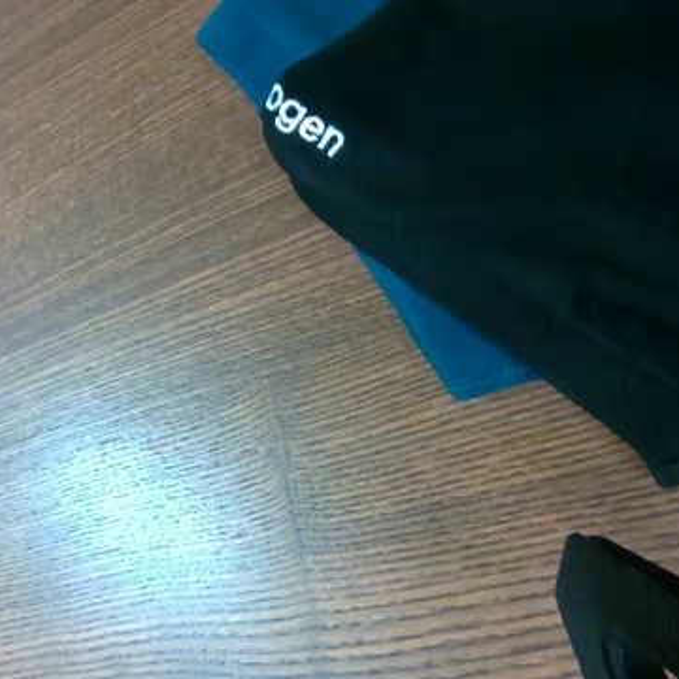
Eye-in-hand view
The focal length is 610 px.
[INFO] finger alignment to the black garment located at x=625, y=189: Right by 7.8cm / up by 4.5cm
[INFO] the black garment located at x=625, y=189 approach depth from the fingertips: 6.8cm
